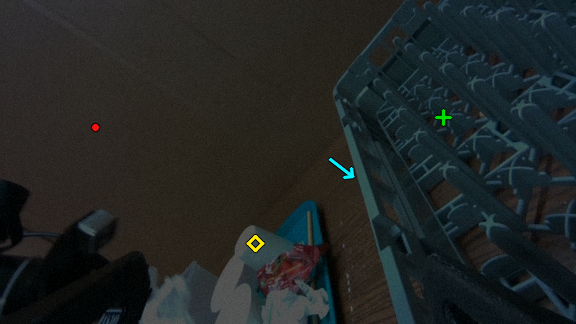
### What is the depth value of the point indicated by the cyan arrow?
19 inches.

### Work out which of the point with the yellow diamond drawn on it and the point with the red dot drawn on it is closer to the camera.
The point with the yellow diamond drawn on it.

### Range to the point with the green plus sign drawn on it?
14 inches.

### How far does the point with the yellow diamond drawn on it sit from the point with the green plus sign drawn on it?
13 inches.

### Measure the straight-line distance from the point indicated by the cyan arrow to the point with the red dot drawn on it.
21 inches.

